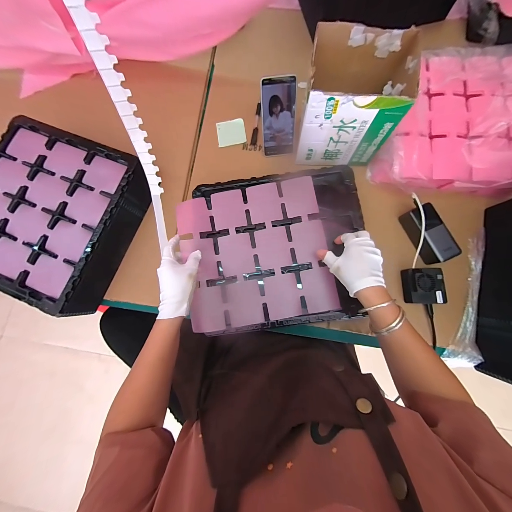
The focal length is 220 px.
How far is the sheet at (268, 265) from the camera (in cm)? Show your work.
Edge pixels: (181, 255), (324, 230)
Physical size ≈ 31.7 cm
Apparent size = √((324 - 181)² + (255 - 230)²) = 145 px
Distance from the camera = focal length × physical size / apparent size = 220 × 31.7 / 145 = 48.1 cm
